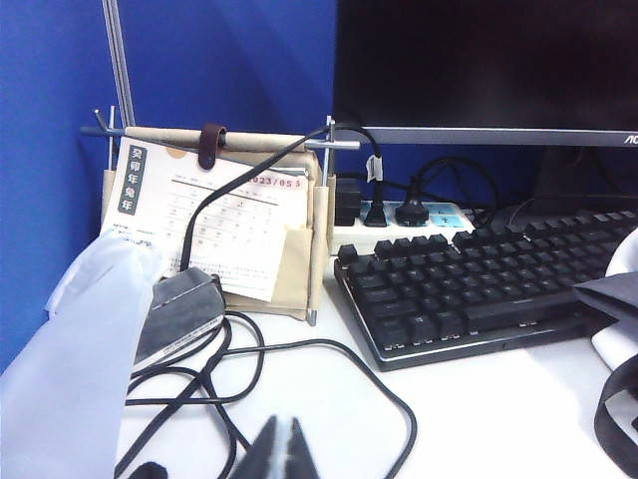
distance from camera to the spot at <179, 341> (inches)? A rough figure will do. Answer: The spot at <179, 341> has a depth from the camera of 14 in.
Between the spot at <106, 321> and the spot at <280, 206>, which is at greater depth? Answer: Of the spot at <106, 321> and the spot at <280, 206>, the more distant from the viewpoint is the spot at <280, 206>.
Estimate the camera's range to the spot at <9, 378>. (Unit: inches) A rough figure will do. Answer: In this image, the depth of the spot at <9, 378> is roughly 10 in.
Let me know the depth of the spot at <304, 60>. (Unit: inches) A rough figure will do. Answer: The spot at <304, 60> is at a depth of 20 in.
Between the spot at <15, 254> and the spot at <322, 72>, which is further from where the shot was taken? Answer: Comparing the spot at <322, 72> with the spot at <15, 254>, the object at greater depth is the spot at <322, 72>.
